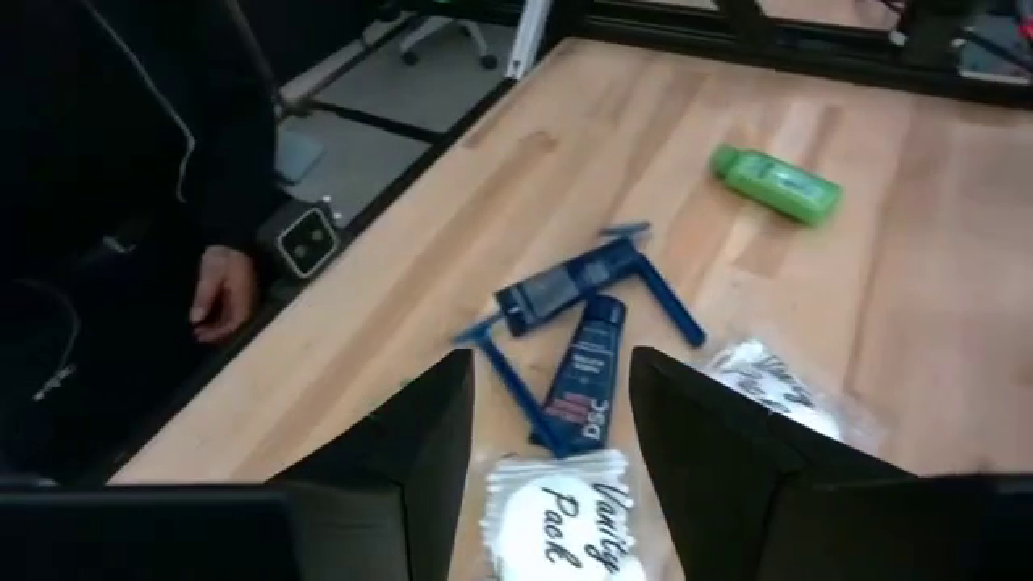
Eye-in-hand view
(1) Splitting the picture with one vertical line so the packet located at (557, 538) and the green bottle located at (783, 186) land on different sides, which side gets the packet located at (557, 538): right or left?
Solution: Left
(2) Seen through the front of a slide of this image, which side holds the green bottle located at (783, 186), right or left?
Solution: Right
(3) Which would a lidar pulse from the camera bounce back from later: the packet located at (557, 538) or the green bottle located at (783, 186)?
Solution: The green bottle
(4) If the robot must leave behind whichever item appears nearer the top of the photo, which of the green bottle located at (783, 186) or the packet located at (557, 538) does it take?
Solution: The packet
(5) If you scatter-plot the objects' pixel coordinates on matplotlib's default y-up axes without inverting them, which of the green bottle located at (783, 186) or the packet located at (557, 538) is plotted lower?
Solution: The green bottle
